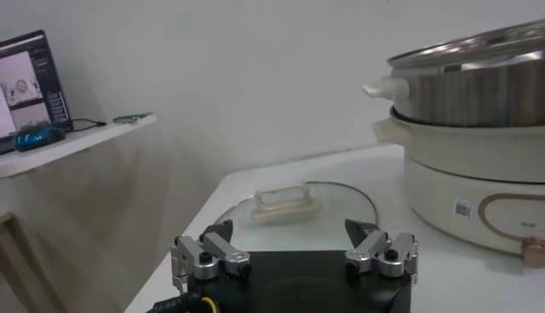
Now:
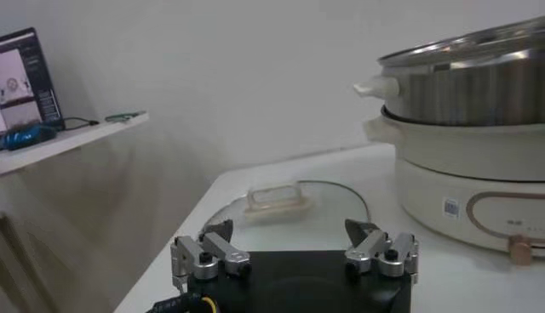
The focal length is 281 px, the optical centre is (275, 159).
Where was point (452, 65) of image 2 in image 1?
[463, 66]
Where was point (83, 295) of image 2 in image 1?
[90, 295]
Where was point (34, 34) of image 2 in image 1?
[43, 36]
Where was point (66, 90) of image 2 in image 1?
[74, 92]
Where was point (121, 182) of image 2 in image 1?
[128, 183]
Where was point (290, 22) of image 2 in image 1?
[297, 23]
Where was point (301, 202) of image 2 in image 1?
[309, 203]
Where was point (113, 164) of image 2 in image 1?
[120, 165]
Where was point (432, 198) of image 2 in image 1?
[442, 200]
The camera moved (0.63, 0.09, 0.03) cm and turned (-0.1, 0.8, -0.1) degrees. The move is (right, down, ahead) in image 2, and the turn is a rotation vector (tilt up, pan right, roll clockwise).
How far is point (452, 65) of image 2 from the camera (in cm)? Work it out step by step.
In image 1: (463, 66)
Lens distortion: small
With the camera's turn undone = (463, 66) rotated by (0.1, -0.8, 0.1) degrees = (458, 67)
Disparity in x = 458 - 452 = 6 px, too small to triangulate
Depth ≈ 25.8 cm
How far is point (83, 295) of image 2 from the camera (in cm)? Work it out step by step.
In image 1: (90, 295)
Lens distortion: small
With the camera's turn undone = (90, 295) rotated by (0.1, -0.8, 0.1) degrees = (84, 295)
Disparity in x = 84 - 83 = 1 px, too small to triangulate
Depth ≈ 104.0 cm
